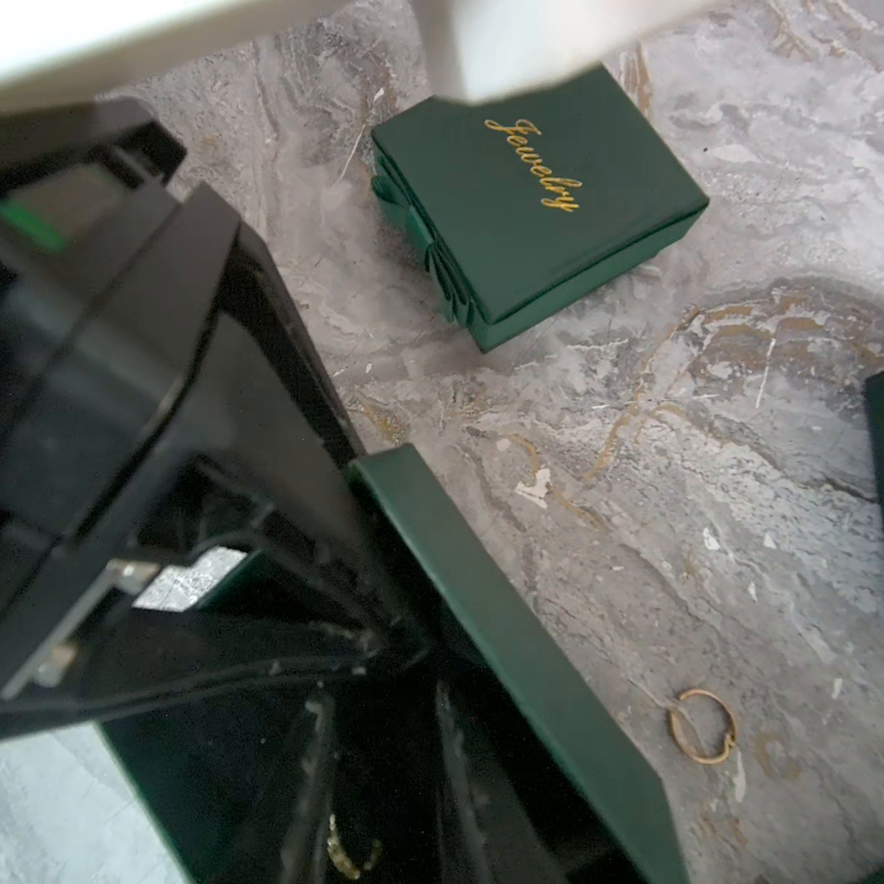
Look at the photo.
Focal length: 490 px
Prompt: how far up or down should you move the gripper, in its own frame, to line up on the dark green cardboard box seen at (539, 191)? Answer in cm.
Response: 8.2 cm up

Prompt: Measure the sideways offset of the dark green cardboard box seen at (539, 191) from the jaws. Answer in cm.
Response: 5.0 cm right

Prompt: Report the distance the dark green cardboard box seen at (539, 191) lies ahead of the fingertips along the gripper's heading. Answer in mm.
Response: 125 mm

